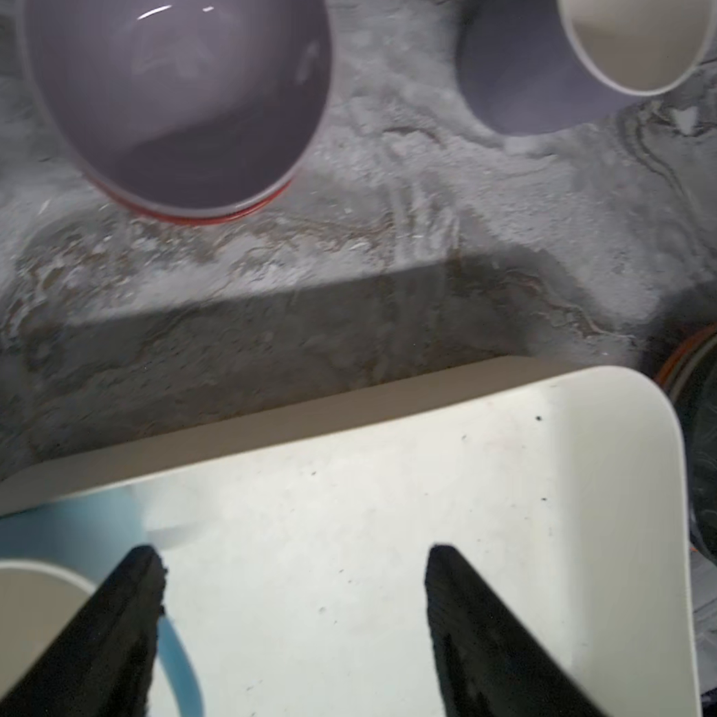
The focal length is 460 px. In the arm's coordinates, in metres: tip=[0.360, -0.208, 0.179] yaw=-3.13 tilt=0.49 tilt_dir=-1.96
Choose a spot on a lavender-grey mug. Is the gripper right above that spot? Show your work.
Lavender-grey mug: pixel (634, 21)
Where the gripper would land: (244, 442)
Gap right in the picture ≈ 0.206 m
Gap up in the picture ≈ 0.188 m
Picture right, in the arm's axes = (cos(yaw), sin(yaw)) = (cos(-3.13), sin(-3.13)) = (-1.000, -0.012)
Picture up, in the arm's axes = (-sin(yaw), cos(yaw)) = (0.012, -1.000)
Move = gap right * picture right + gap up * picture up = 0.206 * (-1.000, -0.012) + 0.188 * (0.012, -1.000) = (-0.204, -0.190) m
New position = tip + move = (0.360, -0.208) + (-0.204, -0.190) = (0.156, -0.398) m
Length of the move = sqrt((-0.204)^2 + (-0.190)^2) = 0.279 m
Lined up (within 0.02 m)? 0.279 >= 0.02, so no
